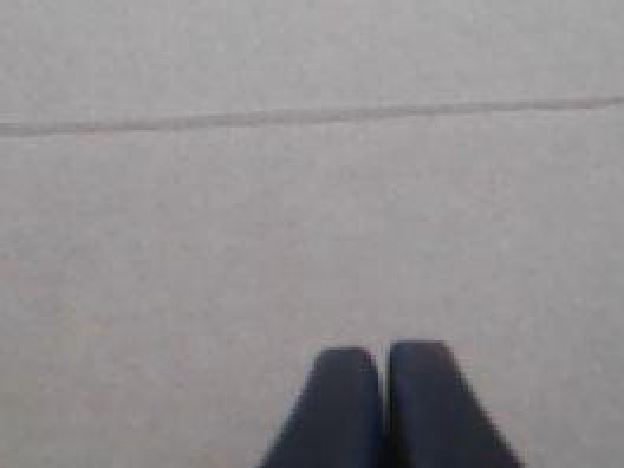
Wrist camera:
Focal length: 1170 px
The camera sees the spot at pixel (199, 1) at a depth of 0.250m.
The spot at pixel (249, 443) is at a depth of 0.223m.
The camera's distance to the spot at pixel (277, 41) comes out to 0.247m.
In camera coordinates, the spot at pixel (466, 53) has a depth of 0.244m.
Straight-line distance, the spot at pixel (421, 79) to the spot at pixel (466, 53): 0.011m.
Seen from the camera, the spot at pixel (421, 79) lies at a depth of 0.243m.
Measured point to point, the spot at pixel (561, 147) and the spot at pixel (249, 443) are 0.085m apart.
